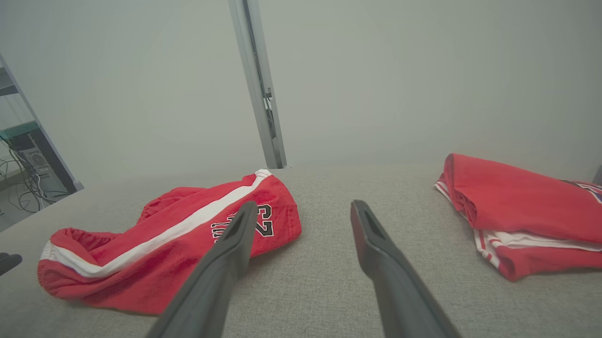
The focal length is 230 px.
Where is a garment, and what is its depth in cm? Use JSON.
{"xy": [154, 254], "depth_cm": 21.6}
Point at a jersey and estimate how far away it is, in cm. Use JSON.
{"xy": [513, 206], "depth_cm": 24.3}
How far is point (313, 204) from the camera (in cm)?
33.7
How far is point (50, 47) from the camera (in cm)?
73.5
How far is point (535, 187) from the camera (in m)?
0.262
